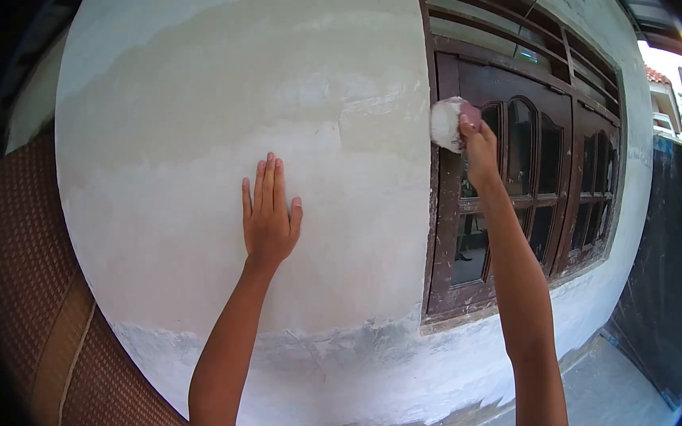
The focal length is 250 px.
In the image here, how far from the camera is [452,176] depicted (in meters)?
0.460

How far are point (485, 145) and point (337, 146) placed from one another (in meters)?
0.239

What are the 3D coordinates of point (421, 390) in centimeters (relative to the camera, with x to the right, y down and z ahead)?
(26.0, 58.8, 62.2)

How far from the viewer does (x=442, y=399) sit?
671 mm

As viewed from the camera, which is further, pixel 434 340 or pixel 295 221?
pixel 434 340

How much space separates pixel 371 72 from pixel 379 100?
0.052 metres

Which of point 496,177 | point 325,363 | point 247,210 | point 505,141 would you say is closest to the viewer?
point 496,177

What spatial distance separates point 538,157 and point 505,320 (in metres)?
0.461

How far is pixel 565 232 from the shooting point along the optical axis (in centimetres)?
55.4

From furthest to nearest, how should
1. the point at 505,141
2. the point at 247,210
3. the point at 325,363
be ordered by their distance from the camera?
1. the point at 325,363
2. the point at 505,141
3. the point at 247,210

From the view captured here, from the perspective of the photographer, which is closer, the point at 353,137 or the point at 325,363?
the point at 353,137

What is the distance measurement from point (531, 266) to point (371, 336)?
0.384m

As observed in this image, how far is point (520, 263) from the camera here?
0.835 feet

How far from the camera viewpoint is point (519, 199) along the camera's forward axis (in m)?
0.499

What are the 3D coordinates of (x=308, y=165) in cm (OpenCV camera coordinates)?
(-5.3, -7.7, 38.7)

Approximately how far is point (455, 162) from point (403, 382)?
63.1 cm

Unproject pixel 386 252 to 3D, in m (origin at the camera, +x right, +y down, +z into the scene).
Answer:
(0.085, 0.073, 0.451)

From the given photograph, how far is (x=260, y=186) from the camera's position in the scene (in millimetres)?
373

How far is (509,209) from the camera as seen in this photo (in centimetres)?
29.9

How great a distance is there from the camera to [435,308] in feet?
1.793

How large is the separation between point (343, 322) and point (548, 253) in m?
0.668

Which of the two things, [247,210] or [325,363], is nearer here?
[247,210]

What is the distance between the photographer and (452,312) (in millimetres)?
562
